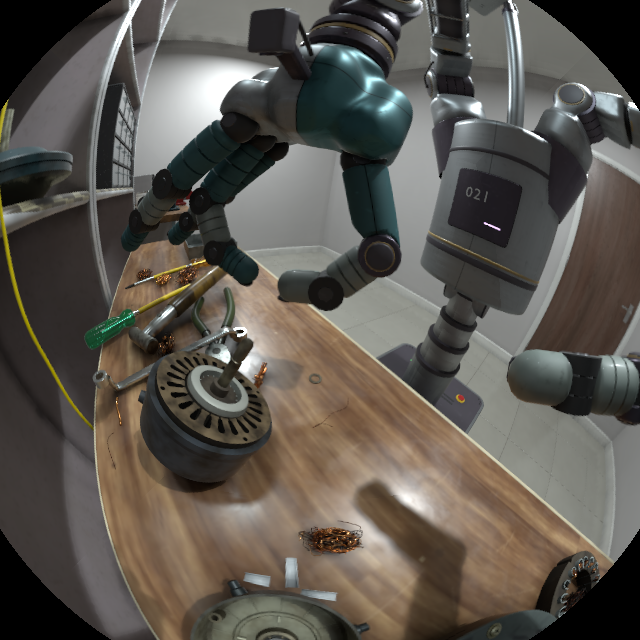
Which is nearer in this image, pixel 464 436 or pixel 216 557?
pixel 216 557

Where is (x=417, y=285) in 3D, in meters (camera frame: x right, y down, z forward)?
(1.012, -0.358, 2.228)

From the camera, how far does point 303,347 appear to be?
0.29 m

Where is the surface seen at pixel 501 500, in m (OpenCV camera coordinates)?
(0.176, 0.175, 0.123)

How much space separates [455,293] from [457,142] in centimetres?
40.5

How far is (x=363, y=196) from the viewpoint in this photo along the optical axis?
0.15 m

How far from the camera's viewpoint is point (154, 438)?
9.8cm

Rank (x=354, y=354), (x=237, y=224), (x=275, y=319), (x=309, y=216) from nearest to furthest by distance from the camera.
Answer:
1. (x=354, y=354)
2. (x=275, y=319)
3. (x=237, y=224)
4. (x=309, y=216)

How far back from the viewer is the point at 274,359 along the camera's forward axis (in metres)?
0.27

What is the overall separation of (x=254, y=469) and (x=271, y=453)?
0.02 meters

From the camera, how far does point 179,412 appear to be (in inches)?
3.94

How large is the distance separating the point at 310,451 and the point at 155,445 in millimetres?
123

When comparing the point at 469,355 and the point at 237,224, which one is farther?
the point at 237,224

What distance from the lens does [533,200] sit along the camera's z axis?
27.2 centimetres

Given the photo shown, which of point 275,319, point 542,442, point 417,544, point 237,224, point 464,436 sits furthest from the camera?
point 237,224

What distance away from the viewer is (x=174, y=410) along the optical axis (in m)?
0.10

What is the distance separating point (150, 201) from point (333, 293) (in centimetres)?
18.8

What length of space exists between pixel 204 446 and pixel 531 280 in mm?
614

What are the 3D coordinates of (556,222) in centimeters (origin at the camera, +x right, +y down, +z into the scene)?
(53.0, -21.9, 28.5)

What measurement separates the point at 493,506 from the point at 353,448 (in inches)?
6.25

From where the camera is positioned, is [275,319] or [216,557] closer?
[216,557]

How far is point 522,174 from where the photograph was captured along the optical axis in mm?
260

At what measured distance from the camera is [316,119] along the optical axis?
106 mm
